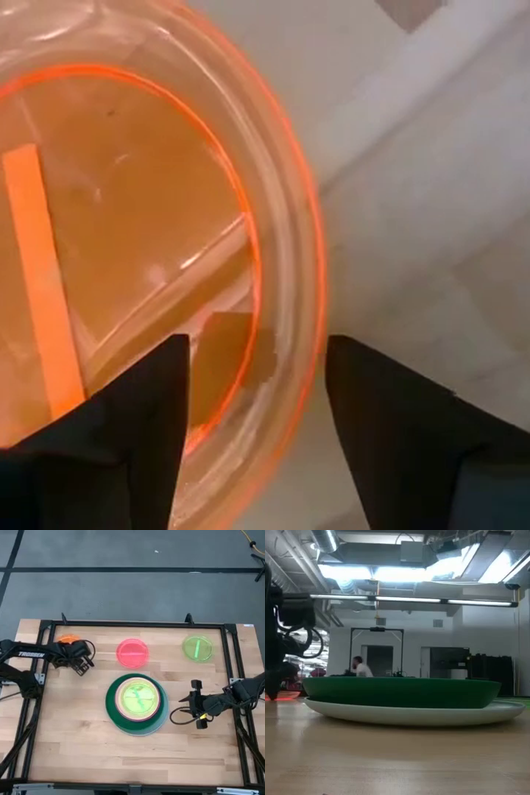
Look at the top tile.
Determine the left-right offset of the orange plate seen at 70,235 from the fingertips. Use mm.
53 millimetres to the left
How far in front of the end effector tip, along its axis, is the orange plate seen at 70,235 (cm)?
around 4.2 centimetres
